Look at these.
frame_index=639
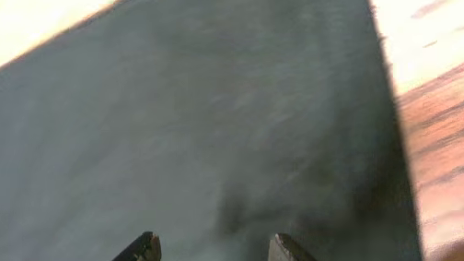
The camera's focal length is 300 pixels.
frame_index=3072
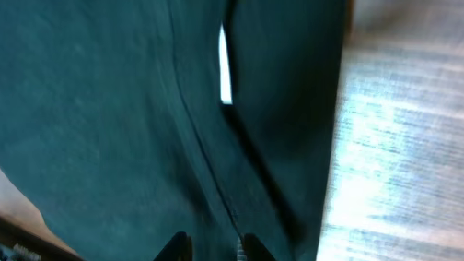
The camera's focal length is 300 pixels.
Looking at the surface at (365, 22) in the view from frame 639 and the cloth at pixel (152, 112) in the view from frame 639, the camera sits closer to the surface at (365, 22) in the view from frame 639.
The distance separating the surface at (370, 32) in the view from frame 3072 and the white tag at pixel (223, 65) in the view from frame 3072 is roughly 5.5 cm.
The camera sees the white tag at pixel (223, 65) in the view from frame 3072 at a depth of 12.6 cm.
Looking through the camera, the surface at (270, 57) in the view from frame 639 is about 12.4 cm away.
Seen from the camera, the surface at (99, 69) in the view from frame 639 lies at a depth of 16.1 cm.
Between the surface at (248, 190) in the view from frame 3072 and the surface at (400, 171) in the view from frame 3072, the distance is 7.0 cm.
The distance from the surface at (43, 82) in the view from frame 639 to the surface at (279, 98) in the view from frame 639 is 14.8 cm.
